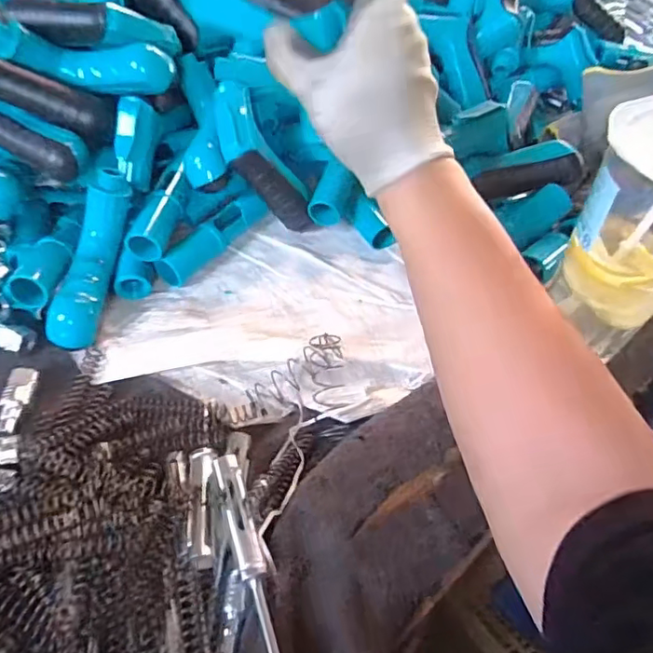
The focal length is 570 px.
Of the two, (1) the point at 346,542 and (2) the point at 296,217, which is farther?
(2) the point at 296,217

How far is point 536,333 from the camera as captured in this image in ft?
0.994

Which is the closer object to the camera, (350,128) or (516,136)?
(350,128)

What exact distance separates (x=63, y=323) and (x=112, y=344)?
39 mm

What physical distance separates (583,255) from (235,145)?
287 mm

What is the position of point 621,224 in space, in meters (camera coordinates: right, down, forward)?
(0.196, -0.068, 0.386)

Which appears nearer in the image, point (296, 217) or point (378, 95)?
point (378, 95)

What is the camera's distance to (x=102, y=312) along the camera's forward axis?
1.553 feet

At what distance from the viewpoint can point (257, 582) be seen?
322mm

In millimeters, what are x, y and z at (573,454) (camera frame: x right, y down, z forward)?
(125, 64, 293)

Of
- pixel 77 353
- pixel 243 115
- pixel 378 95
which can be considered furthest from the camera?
pixel 243 115

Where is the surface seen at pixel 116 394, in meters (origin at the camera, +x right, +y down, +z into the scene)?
(-0.156, 0.051, 0.424)

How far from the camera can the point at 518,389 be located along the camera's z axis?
0.312m

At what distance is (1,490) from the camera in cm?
34.9

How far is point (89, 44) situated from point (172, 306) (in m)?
0.233

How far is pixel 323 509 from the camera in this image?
0.343m

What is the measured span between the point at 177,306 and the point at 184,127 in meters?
0.195

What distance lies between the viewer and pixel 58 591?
0.312 meters

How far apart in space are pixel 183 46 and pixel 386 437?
42.8cm

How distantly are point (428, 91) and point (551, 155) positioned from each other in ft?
0.845

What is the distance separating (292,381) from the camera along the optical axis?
42.8 centimetres

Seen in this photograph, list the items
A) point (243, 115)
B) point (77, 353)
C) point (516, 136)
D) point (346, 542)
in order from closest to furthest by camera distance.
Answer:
point (346, 542), point (77, 353), point (243, 115), point (516, 136)

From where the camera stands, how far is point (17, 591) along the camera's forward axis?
307 millimetres
